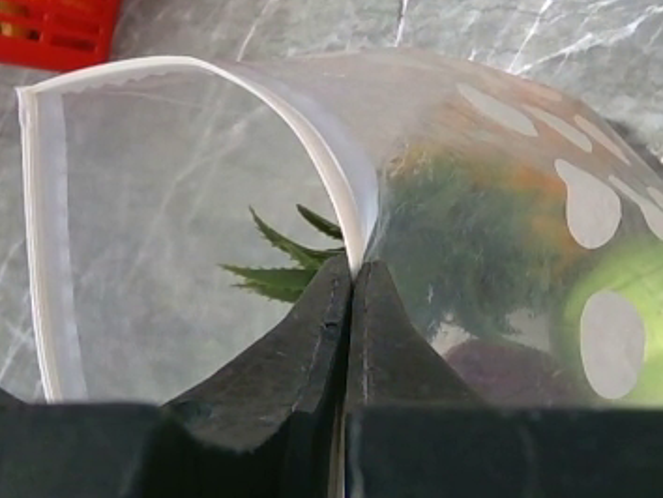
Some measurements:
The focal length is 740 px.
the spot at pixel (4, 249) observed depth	26.6 in
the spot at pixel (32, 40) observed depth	21.4 in
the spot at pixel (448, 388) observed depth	3.3 in
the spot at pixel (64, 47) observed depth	22.1 in
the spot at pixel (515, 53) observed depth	15.4 in
